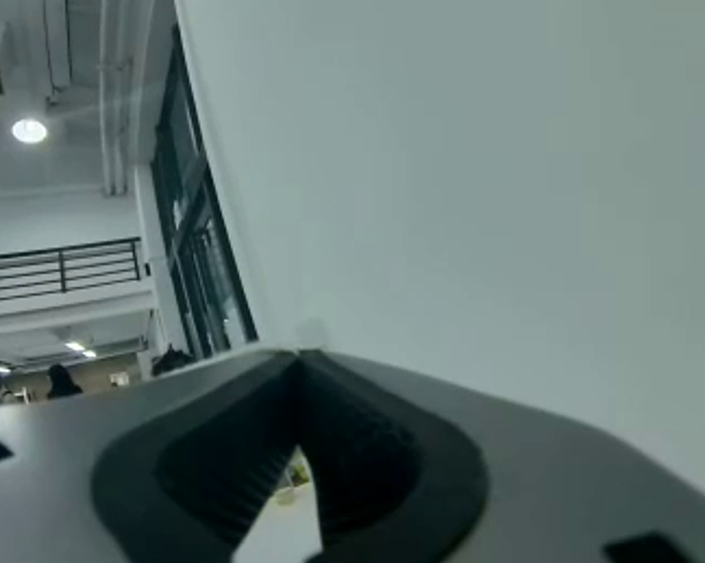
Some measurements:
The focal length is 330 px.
- white wall in view: Yes.
- foreground pick, the spot at pixel <399, 196> vs the spot at pixel <172, 42>: The spot at pixel <399, 196>.
